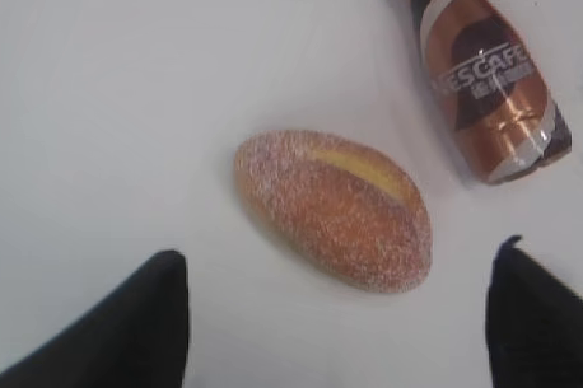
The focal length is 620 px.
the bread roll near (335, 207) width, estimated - 0.061 meters
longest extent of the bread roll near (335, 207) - 0.106 meters
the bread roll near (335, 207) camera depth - 0.281 meters
